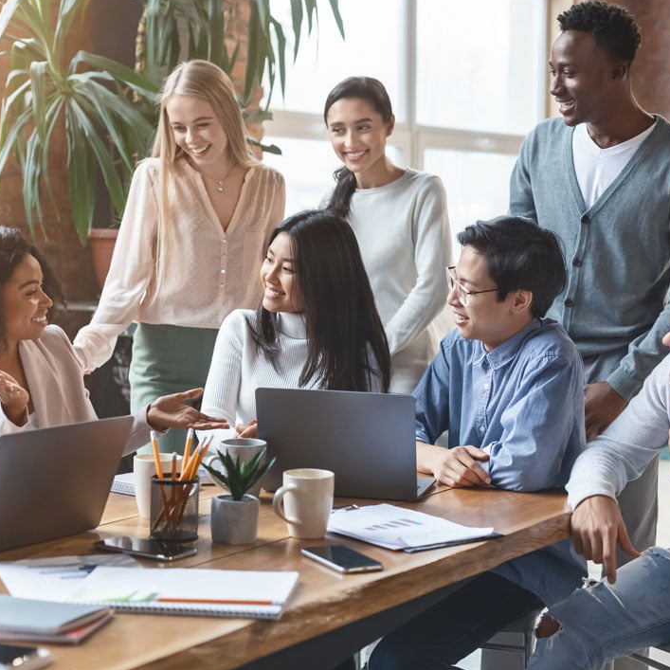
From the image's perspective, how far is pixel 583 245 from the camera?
2439 millimetres

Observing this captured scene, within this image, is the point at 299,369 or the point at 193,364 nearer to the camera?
the point at 299,369

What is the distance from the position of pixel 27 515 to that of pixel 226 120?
4.72ft

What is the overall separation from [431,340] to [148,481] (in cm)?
139

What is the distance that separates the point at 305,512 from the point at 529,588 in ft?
1.78

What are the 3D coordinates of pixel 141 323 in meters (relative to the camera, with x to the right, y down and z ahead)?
(-0.52, -0.03, 2.74)

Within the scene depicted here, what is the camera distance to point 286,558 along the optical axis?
4.77 feet

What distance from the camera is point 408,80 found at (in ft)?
18.9

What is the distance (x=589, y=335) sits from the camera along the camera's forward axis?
2444 mm

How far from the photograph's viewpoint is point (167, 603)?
1.24 meters

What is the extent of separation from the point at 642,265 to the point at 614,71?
47cm

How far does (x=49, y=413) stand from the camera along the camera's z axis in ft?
6.44

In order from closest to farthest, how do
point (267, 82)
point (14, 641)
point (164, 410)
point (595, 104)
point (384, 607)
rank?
point (14, 641) → point (384, 607) → point (164, 410) → point (595, 104) → point (267, 82)

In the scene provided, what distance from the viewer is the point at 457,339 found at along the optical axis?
2083 mm

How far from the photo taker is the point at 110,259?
3584mm

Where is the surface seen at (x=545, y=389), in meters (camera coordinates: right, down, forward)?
(0.39, 0.10, 1.88)

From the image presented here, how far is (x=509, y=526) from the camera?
163 centimetres

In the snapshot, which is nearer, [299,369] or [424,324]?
[299,369]

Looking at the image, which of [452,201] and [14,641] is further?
[452,201]

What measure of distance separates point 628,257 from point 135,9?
2390mm

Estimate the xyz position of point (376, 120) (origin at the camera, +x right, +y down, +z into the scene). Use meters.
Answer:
(0.12, -0.60, 2.87)

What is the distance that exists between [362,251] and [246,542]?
1454 millimetres

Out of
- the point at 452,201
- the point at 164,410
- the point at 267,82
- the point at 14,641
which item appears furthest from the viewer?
the point at 452,201
